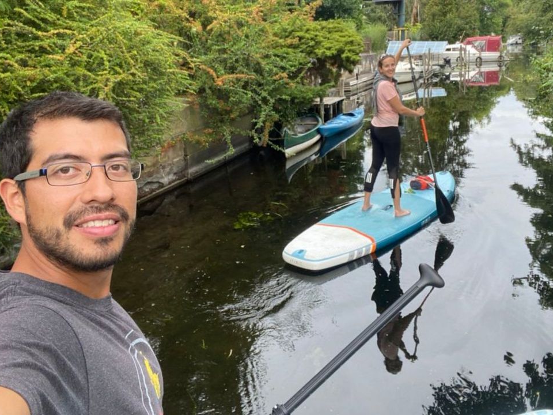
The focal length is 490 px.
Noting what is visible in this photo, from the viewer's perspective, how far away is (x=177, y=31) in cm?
1036

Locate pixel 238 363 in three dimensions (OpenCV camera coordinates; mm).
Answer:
(-346, 1422, 4491)

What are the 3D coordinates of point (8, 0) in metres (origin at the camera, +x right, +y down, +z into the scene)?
(-2.81, -2.17, 5.28)

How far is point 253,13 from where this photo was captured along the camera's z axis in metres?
10.4

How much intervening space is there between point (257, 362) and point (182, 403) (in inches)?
30.2

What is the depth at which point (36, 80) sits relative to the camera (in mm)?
5276

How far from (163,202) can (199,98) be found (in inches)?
89.5

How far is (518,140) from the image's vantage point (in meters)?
12.7

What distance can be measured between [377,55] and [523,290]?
2536 cm

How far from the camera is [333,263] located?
6.04 meters

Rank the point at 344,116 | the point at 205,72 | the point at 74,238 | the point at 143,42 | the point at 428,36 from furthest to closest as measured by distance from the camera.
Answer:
1. the point at 428,36
2. the point at 344,116
3. the point at 205,72
4. the point at 143,42
5. the point at 74,238

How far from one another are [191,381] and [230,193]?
218 inches

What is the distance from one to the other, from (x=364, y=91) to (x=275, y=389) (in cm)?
2276

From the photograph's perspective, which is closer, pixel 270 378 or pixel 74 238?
pixel 74 238

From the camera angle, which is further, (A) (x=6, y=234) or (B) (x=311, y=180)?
(B) (x=311, y=180)

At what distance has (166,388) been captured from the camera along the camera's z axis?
13.8ft

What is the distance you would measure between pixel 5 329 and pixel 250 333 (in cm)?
408

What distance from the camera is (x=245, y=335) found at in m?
4.90

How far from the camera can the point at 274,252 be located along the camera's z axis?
6.73 m

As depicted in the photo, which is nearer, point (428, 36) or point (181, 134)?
point (181, 134)

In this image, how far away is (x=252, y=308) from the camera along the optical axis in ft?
17.7

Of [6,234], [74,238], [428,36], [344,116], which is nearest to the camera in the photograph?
[74,238]

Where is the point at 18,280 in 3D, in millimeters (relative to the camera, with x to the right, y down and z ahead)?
(-573, 162, 1121)
